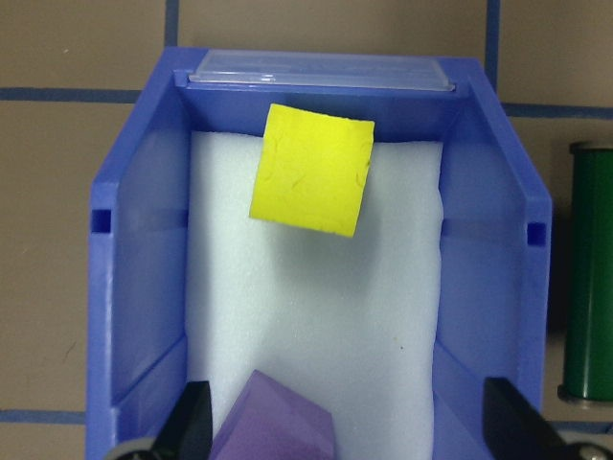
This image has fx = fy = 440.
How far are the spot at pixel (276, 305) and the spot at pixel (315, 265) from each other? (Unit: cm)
3.7 cm.
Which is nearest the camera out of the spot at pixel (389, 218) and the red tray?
No red tray in view.
